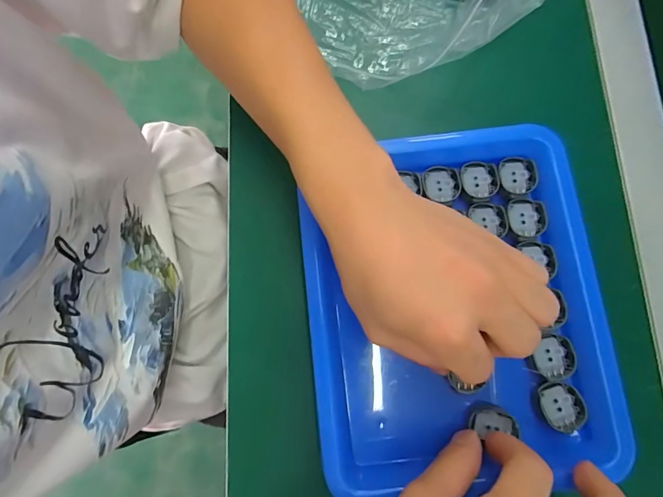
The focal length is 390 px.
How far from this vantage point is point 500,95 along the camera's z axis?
1.064ft

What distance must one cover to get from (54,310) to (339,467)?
0.201m

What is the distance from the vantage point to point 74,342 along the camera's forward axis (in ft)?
0.843

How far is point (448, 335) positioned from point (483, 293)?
0.025 metres

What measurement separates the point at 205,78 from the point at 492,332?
1.170m

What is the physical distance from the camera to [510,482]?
0.181 m

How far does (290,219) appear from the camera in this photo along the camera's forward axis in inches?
10.96

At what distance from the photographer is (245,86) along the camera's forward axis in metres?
0.232

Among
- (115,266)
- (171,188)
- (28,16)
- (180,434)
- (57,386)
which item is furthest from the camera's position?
(180,434)

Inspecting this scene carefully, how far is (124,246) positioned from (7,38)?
15.6 centimetres

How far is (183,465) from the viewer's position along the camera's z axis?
35.39 inches

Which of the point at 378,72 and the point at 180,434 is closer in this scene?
the point at 378,72

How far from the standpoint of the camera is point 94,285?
28.1cm

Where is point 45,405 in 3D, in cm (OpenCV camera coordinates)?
(-16.5, 9.0, 22.6)

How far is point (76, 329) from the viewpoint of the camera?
0.263 m

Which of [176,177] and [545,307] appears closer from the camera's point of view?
[545,307]

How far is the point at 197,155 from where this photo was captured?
0.401 meters

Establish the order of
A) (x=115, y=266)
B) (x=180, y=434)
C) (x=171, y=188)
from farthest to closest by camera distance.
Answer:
1. (x=180, y=434)
2. (x=171, y=188)
3. (x=115, y=266)

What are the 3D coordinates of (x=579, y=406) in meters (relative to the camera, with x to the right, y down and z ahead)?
(0.151, 0.096, 0.240)

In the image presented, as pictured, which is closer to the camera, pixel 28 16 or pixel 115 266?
pixel 28 16

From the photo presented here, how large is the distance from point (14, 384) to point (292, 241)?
180 mm

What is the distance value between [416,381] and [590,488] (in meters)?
0.101

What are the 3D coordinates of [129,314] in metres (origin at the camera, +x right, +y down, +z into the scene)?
(-0.159, 0.052, 0.309)
